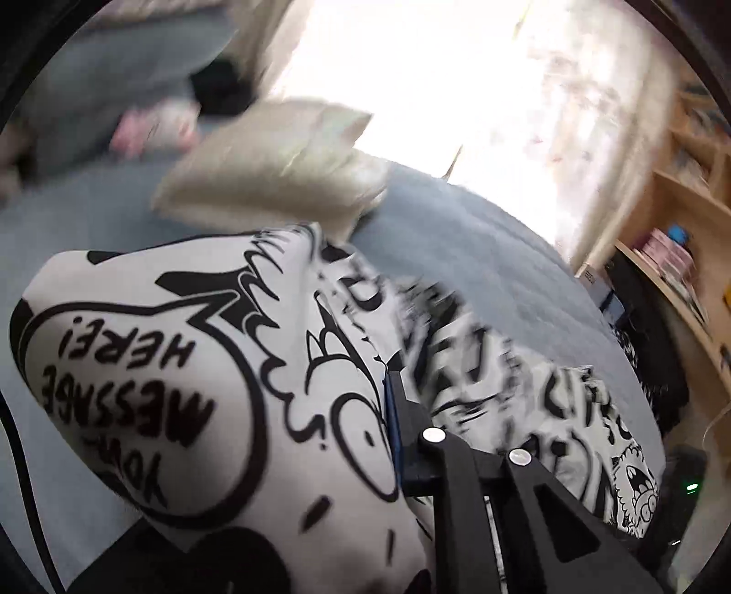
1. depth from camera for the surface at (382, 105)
roughly 98.5cm
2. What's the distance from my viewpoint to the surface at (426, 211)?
roughly 67.6cm
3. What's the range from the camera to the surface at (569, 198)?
roughly 93.3cm
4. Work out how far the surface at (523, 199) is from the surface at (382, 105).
roughly 74.4cm
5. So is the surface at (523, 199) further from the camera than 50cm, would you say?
yes
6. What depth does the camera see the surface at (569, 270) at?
roughly 87.6cm
